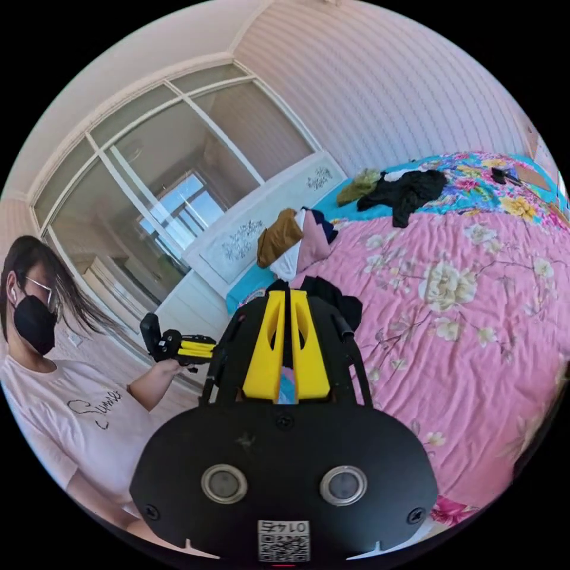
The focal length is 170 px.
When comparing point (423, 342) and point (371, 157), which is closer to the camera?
point (423, 342)

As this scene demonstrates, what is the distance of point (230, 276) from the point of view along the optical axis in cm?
135.5

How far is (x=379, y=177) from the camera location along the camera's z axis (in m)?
1.001

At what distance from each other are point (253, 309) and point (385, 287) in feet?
1.696

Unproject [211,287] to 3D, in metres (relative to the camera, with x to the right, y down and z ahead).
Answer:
(-0.678, -0.034, 1.453)

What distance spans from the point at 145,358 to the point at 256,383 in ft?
6.344

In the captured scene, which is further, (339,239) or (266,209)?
(266,209)

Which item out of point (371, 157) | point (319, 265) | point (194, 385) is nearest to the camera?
point (319, 265)

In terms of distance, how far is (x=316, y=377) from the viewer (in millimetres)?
63

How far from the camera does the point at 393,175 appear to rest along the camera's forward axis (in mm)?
893

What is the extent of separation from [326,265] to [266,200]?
987 millimetres

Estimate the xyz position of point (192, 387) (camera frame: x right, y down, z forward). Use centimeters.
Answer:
(-105.2, 109.0, 152.3)

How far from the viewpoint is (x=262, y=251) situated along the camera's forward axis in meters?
0.914

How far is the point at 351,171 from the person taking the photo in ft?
5.217

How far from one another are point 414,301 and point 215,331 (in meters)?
1.616

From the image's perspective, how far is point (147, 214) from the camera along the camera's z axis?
1.019 metres

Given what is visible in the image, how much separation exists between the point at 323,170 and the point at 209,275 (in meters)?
1.616

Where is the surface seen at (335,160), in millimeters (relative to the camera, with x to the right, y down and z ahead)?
(609, -1578, 1578)

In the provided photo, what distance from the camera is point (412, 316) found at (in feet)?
1.175

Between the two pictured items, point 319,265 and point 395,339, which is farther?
point 319,265

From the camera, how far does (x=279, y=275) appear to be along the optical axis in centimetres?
90.5

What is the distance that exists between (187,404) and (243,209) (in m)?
1.950

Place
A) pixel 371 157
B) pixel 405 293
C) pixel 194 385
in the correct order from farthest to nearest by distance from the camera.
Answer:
1. pixel 194 385
2. pixel 371 157
3. pixel 405 293
